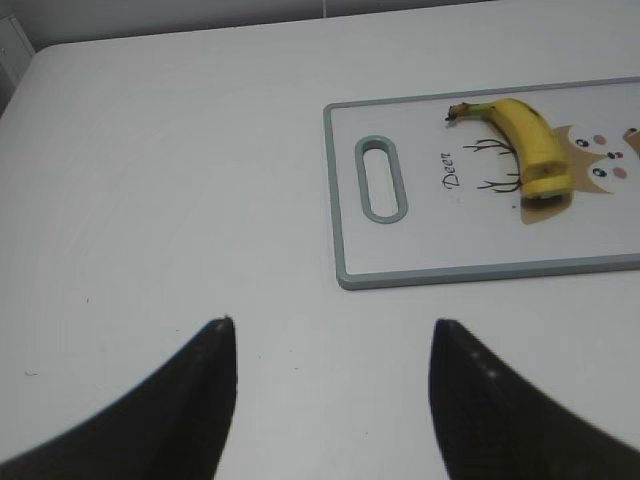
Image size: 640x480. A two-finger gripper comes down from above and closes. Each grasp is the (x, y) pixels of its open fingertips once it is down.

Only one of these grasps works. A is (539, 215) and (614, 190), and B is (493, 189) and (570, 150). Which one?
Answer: B

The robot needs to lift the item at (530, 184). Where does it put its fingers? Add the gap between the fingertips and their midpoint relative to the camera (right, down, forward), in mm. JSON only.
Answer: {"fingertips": [[485, 139], [573, 163]], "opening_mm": 80, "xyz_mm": [191, -69, 459]}

